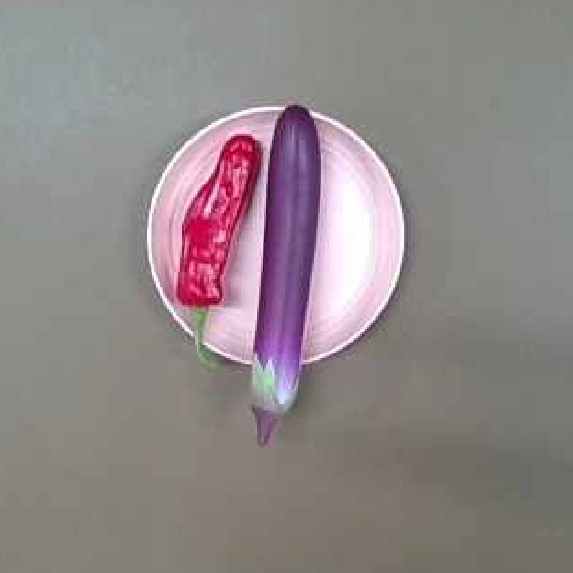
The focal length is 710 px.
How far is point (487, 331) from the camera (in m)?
0.579
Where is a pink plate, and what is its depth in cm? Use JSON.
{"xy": [359, 239], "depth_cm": 55.9}
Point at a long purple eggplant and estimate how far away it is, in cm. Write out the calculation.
Position in the image: (294, 158)
Opposite edges: (274, 424), (300, 107)
Apparent span = √((300 − 274)² + (424 − 107)²) = 318 px
Actual span ≈ 23.3 cm
Distance = focal length × actual span ÷ apparent span = 710 × 23.3 ÷ 318 = 52.0 cm
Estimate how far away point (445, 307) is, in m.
0.577
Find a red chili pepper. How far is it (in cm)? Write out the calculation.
Position in the image: (212, 217)
Opposite edges: (193, 324), (233, 137)
Apparent span = √((233 − 193)² + (324 − 137)²) = 191 px
Actual span ≈ 14.5 cm
Distance = focal length × actual span ÷ apparent span = 710 × 14.5 ÷ 191 = 53.9 cm
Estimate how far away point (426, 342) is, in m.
0.584
